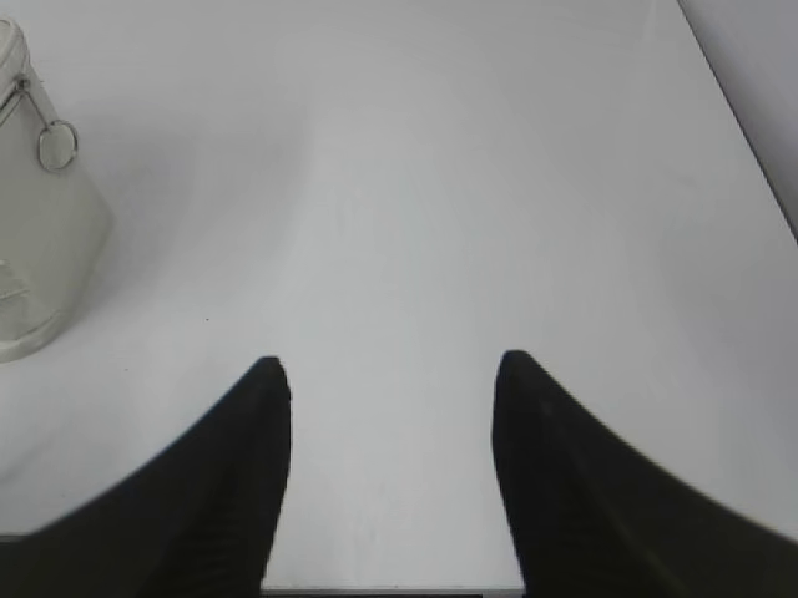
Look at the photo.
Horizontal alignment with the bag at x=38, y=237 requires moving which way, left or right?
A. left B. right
A. left
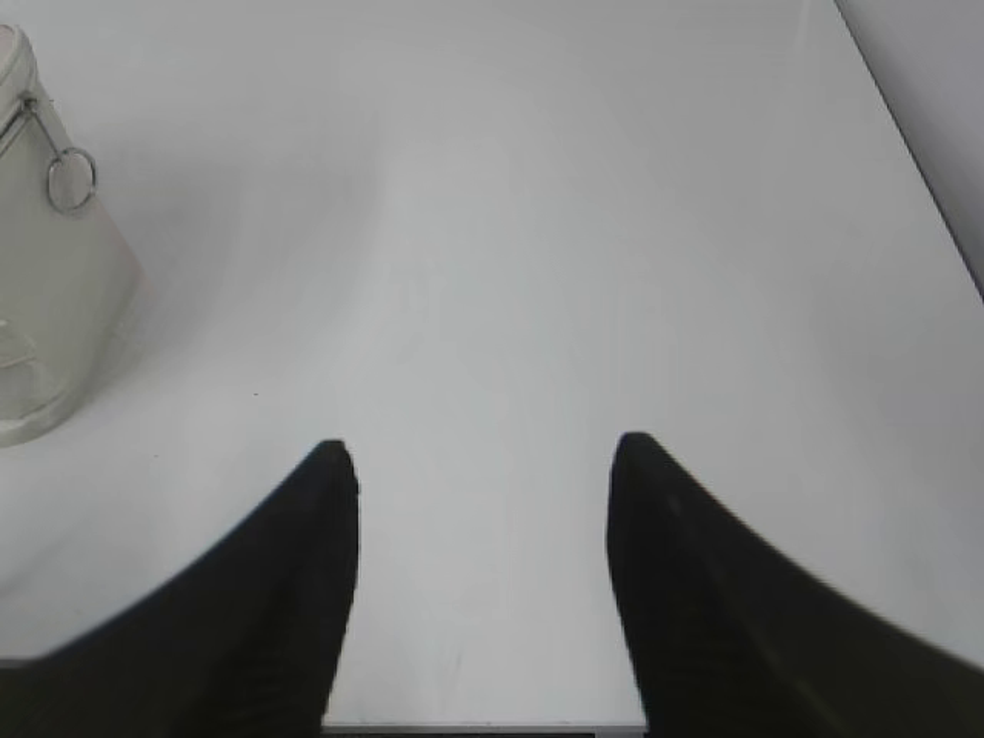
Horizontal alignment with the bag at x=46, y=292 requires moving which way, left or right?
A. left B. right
A. left
